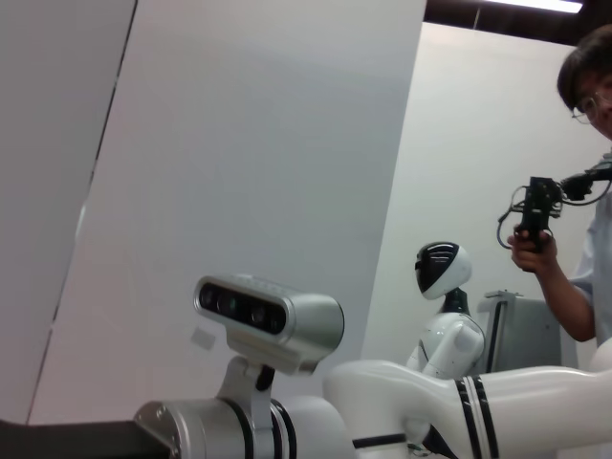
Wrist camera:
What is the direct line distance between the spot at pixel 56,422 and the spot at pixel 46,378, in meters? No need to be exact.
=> 0.06
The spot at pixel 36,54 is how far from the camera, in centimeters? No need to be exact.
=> 63
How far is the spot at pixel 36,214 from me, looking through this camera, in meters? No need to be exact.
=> 0.68
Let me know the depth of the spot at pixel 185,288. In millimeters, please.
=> 762
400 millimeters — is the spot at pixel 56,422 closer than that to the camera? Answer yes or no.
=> No.
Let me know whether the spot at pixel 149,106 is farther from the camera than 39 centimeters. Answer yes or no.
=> Yes.
